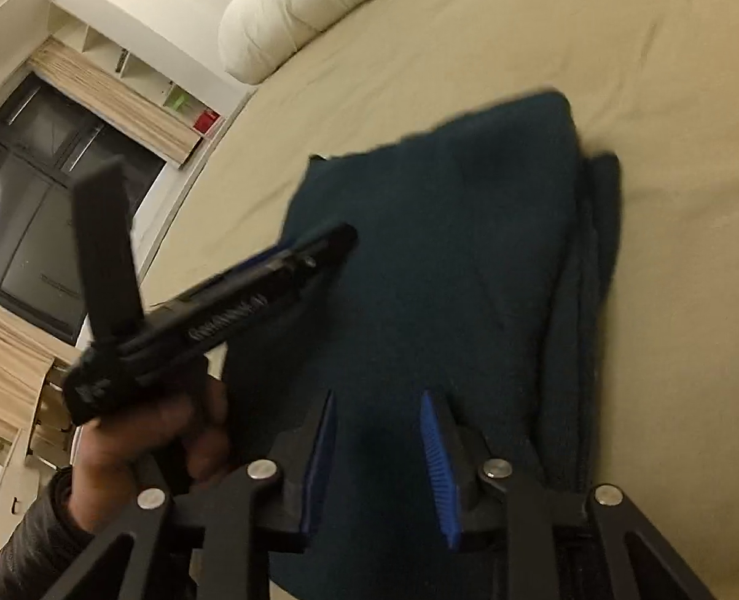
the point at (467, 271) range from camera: 5.8 in.
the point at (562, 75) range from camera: 7.9 in.
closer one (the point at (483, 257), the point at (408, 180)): The point at (483, 257).
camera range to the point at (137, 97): 84.1 in.
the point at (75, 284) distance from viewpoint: 85.5 in.
